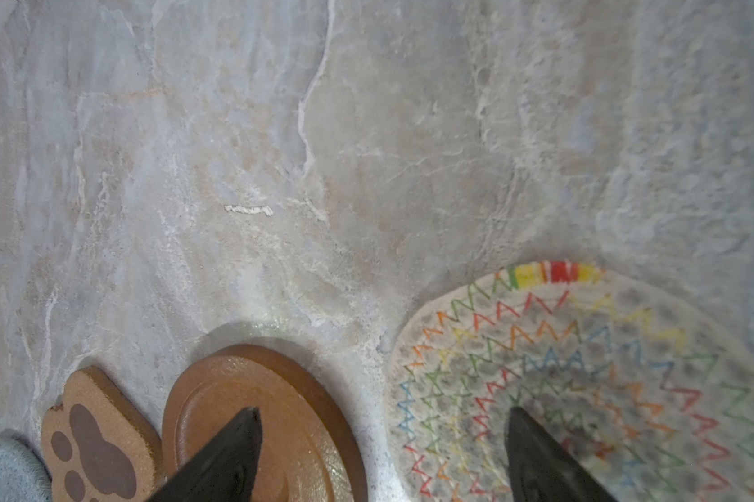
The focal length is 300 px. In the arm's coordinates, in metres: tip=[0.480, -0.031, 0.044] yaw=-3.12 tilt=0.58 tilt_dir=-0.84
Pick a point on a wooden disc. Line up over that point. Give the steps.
Wooden disc: pixel (311, 467)
Spot straight below the gripper: (396, 390)
Error right in the image ≈ -0.036 m
Error up in the image ≈ -0.034 m
Image right, in the arm's axes = (cos(yaw), sin(yaw)) = (cos(-3.12), sin(-3.12)) = (-1.000, -0.022)
Image up, in the arm's axes = (-sin(yaw), cos(yaw)) = (0.022, -1.000)
Move = error right × image right + error up × image up = -0.036 × (-1.000, -0.022) + (-0.034) × (0.022, -1.000) = (0.035, 0.035) m
Goal = tip + move = (0.480, -0.031) + (0.035, 0.035) = (0.515, 0.004) m
Length of the move = √(0.035² + 0.035²) = 0.049 m
Already lined up (within 0.02 m)? 0.049 ≥ 0.02, so no
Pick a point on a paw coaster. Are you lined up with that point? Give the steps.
Paw coaster: pixel (98, 439)
Spot straight below the gripper: (396, 390)
Error right in the image ≈ -0.193 m
Error up in the image ≈ -0.060 m
Image right, in the arm's axes = (cos(yaw), sin(yaw)) = (cos(-3.12), sin(-3.12)) = (-1.000, -0.022)
Image up, in the arm's axes = (-sin(yaw), cos(yaw)) = (0.022, -1.000)
Move = error right × image right + error up × image up = -0.193 × (-1.000, -0.022) + (-0.060) × (0.022, -1.000) = (0.192, 0.064) m
Goal = tip + move = (0.480, -0.031) + (0.192, 0.064) = (0.672, 0.033) m
Length of the move = √(0.192² + 0.064²) = 0.202 m
Lined up (within 0.02 m)? 0.202 ≥ 0.02, so no
